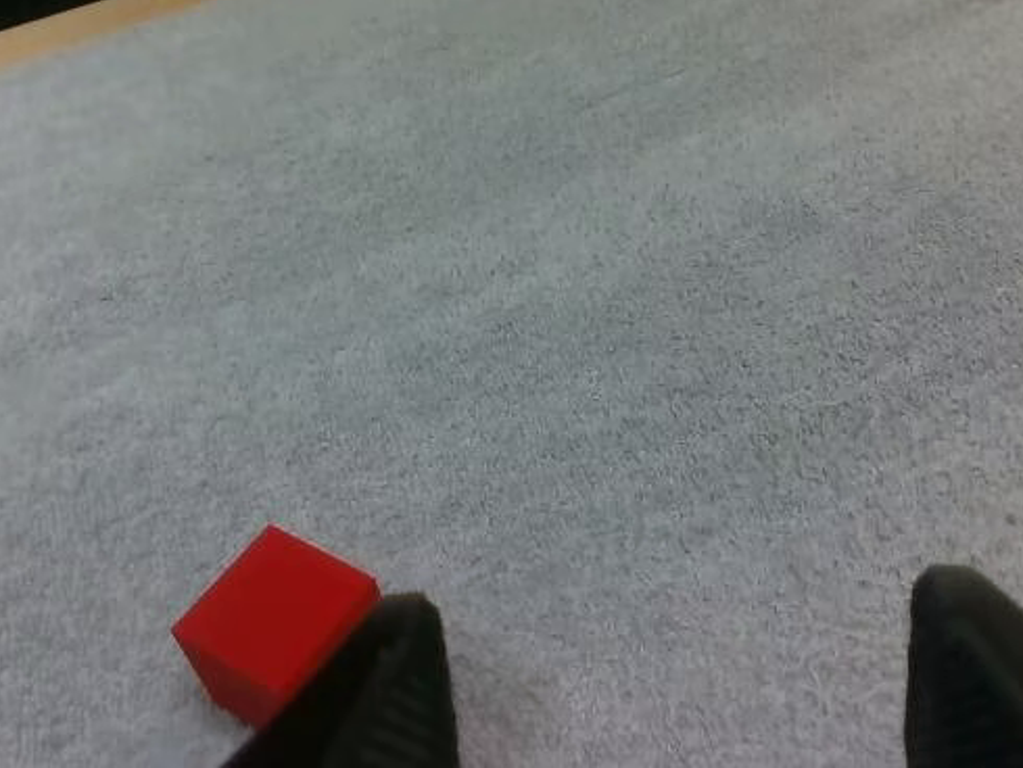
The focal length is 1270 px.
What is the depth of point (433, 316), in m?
0.474
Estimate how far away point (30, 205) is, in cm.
55.1
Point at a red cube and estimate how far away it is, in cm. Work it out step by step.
Location: (280, 610)
Endpoints: (207, 688), (330, 555)
Size in pixels = √((330 − 207)² + (688 − 555)²) = 181 px
True size ≈ 4.9 cm
Depth = focal length × true size ÷ size in pixels = 1270 × 4.9 ÷ 181 = 34.4 cm
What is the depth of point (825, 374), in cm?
43.2
